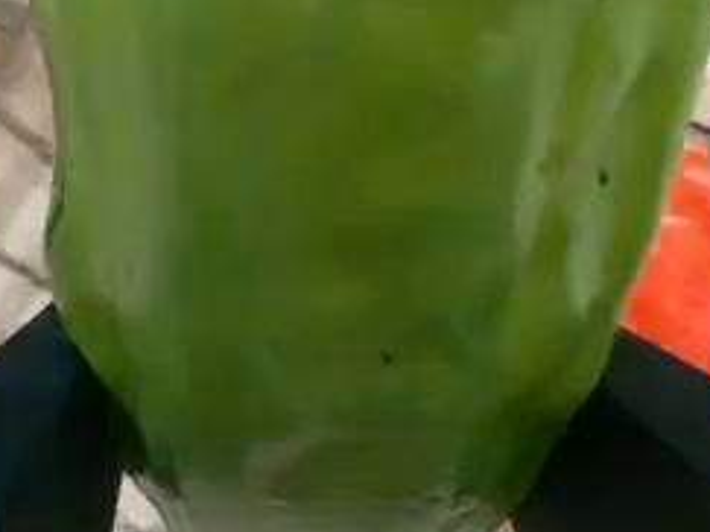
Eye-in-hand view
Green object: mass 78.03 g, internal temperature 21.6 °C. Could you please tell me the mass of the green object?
The mass of the green object is 78.03 g.

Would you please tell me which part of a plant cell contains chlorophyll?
The chloroplast

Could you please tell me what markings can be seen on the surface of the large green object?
A few small dark specks

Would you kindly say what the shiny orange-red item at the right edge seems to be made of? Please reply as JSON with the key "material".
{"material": "plastic"}

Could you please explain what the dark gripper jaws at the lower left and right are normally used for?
They are normally used for grasping and holding objects.

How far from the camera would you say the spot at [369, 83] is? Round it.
2 inches.

